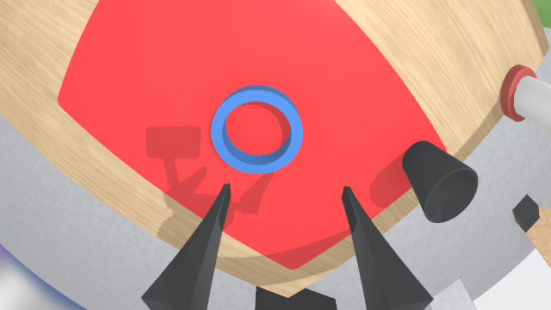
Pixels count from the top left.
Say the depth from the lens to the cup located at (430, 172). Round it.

24 cm, roughly.

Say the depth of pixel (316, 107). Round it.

28 cm, roughly.

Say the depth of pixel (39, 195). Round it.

153 cm, roughly.

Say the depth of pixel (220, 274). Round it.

188 cm, roughly.

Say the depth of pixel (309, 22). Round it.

23 cm, roughly.

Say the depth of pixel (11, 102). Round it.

26 cm, roughly.

